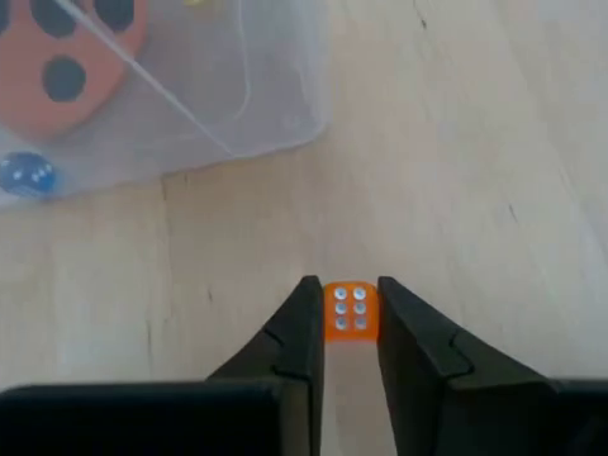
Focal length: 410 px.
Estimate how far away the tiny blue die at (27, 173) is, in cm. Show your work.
Physical size ≈ 1.7 cm
Opposite edges: (27, 152), (27, 196)
Apparent size = 196 - 152 = 44 px
Depth = focal length · physical size / apparent size = 410 · 1.7 / 44 = 15.8 cm
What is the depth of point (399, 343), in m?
0.080
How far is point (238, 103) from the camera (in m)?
0.163
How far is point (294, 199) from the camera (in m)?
0.148
